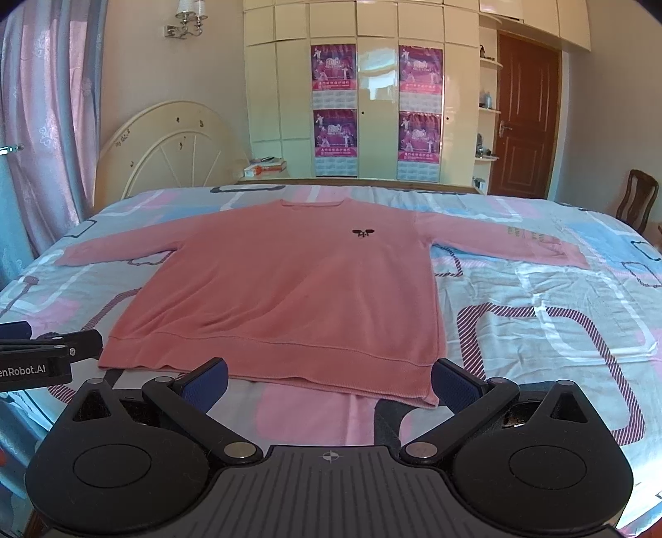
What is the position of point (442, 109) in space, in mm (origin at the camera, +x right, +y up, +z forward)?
(990, 1623, 2346)

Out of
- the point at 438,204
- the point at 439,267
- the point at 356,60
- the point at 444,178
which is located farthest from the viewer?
the point at 444,178

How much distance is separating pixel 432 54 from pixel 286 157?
171.7cm

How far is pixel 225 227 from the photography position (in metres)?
0.688

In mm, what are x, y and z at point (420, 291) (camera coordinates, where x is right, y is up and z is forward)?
(135, -4, 470)

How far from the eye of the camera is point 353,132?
2584 mm

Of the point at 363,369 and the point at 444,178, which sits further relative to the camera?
the point at 444,178

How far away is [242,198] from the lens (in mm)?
871

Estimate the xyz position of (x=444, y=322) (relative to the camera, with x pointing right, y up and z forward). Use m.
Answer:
(0.155, -0.048, 0.414)

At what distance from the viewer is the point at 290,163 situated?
2.814m

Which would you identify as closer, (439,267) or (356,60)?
(439,267)

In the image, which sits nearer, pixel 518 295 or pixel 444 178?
pixel 518 295

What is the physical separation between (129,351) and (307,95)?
276.6 cm

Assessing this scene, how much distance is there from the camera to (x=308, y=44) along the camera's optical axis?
2.125 m

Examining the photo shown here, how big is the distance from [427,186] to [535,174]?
6.346 feet

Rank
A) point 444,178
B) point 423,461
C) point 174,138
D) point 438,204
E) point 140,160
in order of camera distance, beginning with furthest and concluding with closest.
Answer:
point 444,178
point 174,138
point 140,160
point 438,204
point 423,461

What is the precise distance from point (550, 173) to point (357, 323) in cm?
387.2

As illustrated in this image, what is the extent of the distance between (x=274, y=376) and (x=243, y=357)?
0.166ft

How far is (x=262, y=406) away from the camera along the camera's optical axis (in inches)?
12.10

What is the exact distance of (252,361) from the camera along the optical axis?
35.5 cm

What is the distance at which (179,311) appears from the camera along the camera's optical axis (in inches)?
16.98

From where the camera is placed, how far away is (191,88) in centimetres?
159.4

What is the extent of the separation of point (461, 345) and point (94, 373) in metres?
0.502
